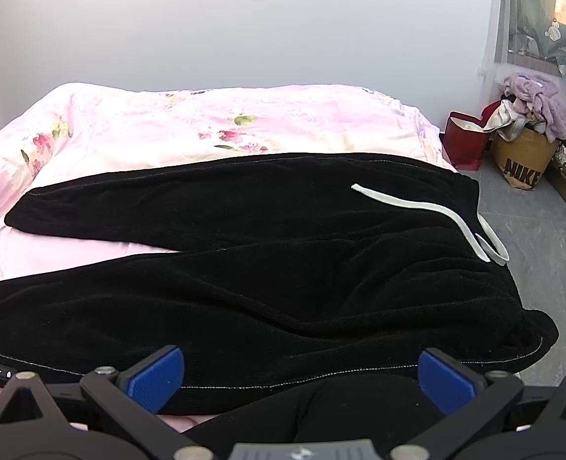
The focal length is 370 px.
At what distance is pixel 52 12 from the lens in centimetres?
153.7

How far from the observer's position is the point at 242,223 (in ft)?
1.74

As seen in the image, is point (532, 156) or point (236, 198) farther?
point (532, 156)

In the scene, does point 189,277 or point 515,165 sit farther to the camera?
point 515,165

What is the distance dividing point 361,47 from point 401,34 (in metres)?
0.23

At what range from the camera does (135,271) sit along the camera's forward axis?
0.46 metres

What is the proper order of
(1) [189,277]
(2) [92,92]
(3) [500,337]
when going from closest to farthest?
(3) [500,337] → (1) [189,277] → (2) [92,92]

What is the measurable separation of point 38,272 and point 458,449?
0.60 meters

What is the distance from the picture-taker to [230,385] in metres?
0.33

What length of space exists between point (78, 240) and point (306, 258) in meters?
0.37

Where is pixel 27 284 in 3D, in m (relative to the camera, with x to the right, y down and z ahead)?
(-0.389, 0.071, 0.455)

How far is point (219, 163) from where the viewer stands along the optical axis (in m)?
0.65

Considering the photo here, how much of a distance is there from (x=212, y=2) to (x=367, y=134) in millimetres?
1436

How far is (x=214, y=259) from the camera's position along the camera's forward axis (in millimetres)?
469

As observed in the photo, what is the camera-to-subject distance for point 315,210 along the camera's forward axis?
21.34 inches

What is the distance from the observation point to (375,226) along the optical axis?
19.93 inches

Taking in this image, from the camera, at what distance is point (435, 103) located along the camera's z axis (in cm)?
190.7

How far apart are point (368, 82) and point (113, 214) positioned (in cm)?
167.9

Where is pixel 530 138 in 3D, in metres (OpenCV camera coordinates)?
(1.323, -0.540, 1.625)

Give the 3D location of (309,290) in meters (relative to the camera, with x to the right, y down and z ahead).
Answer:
(0.031, 0.070, 0.427)

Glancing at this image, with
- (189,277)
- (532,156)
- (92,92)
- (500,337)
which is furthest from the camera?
(532,156)

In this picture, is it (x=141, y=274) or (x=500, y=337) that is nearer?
(x=500, y=337)

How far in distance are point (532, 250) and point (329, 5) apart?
1.58m
